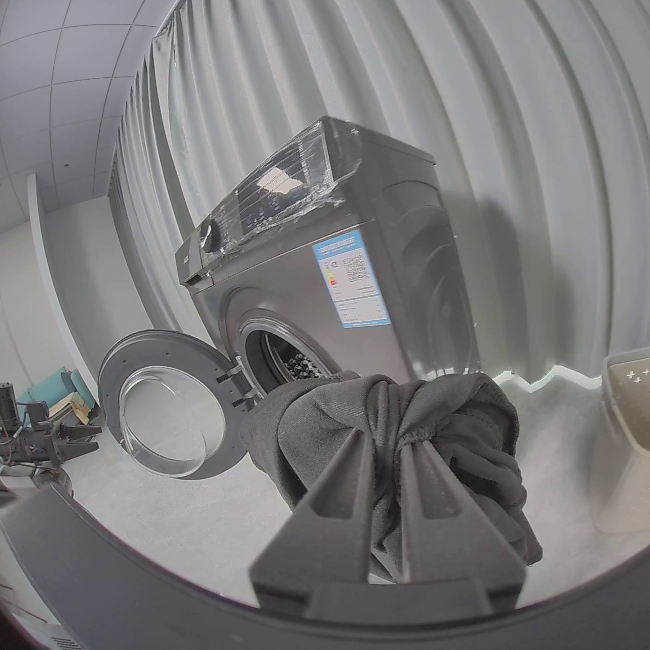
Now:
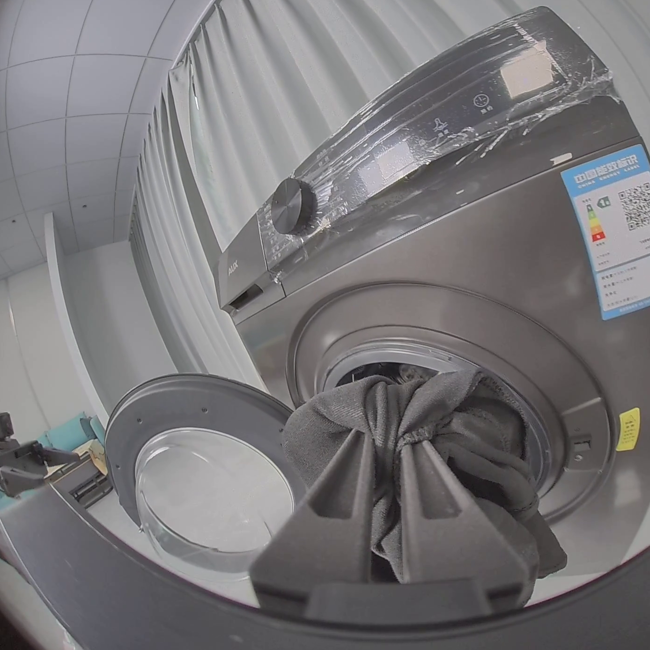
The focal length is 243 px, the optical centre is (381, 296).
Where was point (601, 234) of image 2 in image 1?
[334, 282]
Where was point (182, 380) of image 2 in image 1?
[154, 334]
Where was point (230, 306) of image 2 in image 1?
[185, 283]
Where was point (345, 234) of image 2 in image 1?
[234, 258]
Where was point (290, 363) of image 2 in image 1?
[222, 325]
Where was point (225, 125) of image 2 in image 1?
[199, 102]
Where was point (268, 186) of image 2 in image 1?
[232, 166]
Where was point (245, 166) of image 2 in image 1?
[214, 144]
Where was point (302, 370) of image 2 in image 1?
[229, 330]
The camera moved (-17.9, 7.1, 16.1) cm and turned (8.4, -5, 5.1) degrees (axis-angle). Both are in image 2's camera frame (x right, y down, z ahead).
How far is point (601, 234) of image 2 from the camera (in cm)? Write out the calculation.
Same point in image 1: (334, 282)
Lens distortion: too large to triangulate
Depth by eye ≈ 12.7 cm
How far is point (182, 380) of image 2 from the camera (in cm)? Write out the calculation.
Same point in image 1: (154, 334)
Lens distortion: too large to triangulate
Depth by eye ≈ 30.9 cm
